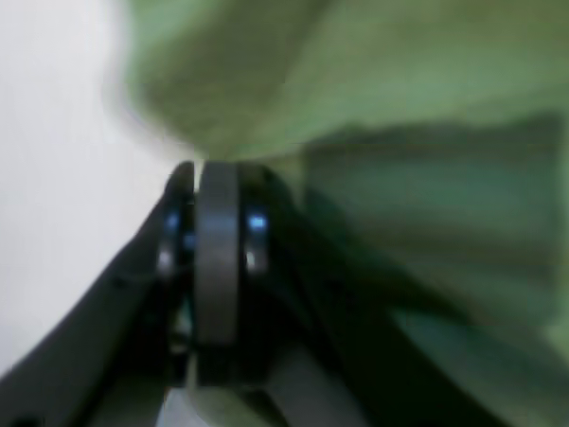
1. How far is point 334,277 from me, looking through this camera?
Approx. 8.7 cm
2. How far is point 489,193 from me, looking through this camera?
Approx. 10.7 cm
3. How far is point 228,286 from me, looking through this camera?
Approx. 9.0 cm
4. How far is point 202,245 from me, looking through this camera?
Approx. 9.0 cm
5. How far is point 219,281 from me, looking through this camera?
Approx. 9.0 cm
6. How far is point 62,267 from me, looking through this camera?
Approx. 13.7 cm
